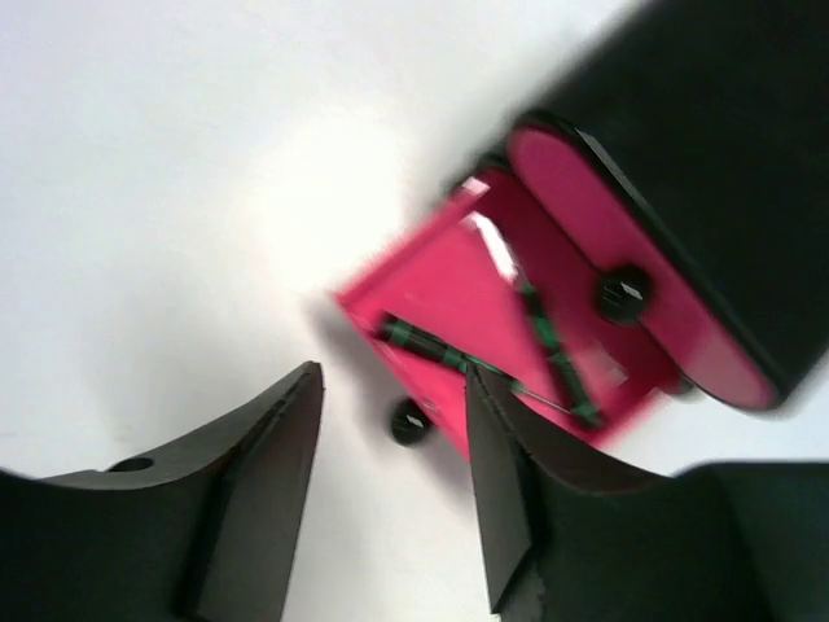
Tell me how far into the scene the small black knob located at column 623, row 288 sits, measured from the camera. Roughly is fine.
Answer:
Depth: 0.24 metres.
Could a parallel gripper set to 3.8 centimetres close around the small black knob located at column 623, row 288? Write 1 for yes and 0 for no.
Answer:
1
